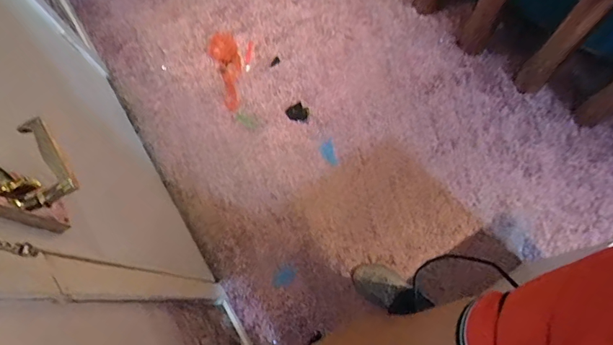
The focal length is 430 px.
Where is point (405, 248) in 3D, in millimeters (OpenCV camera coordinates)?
(328, 252, 1411)

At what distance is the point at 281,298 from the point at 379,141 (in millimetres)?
646

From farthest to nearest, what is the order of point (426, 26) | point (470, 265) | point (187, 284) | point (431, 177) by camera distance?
point (426, 26), point (431, 177), point (470, 265), point (187, 284)

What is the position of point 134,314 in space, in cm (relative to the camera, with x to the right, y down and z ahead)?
(-28.5, 23.5, 70.7)

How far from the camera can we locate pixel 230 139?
1577 millimetres

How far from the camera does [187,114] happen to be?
1610 mm

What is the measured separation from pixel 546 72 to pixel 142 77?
4.864 ft

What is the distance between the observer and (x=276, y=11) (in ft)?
5.636

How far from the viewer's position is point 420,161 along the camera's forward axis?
4.956 ft

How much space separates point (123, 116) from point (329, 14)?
0.866 meters

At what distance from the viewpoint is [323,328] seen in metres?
1.346

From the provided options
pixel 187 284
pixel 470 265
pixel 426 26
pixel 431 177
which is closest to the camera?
pixel 187 284

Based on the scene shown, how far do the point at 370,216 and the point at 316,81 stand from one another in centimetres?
55.9

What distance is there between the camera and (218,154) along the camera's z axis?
1.560 meters

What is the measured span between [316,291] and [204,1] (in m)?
1.237

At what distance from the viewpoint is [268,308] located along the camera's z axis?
1.373 m

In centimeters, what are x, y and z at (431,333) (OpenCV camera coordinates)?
(11.1, 14.3, 37.8)

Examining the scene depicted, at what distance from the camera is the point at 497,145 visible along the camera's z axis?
150.6 cm

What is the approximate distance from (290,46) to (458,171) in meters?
0.792

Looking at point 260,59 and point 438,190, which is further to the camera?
point 260,59

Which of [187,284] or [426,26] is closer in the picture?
[187,284]

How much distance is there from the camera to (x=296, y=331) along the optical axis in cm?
135.0
